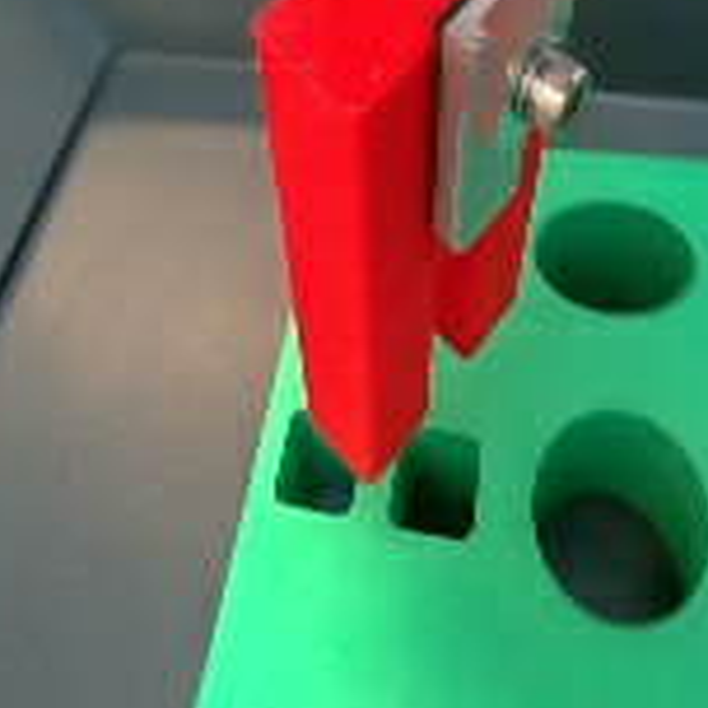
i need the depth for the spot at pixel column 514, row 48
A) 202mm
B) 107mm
B
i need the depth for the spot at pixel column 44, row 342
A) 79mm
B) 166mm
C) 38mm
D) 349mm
D
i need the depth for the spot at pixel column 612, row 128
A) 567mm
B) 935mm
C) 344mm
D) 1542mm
C
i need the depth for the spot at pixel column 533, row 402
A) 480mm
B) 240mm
B
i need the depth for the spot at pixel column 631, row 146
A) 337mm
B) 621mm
A
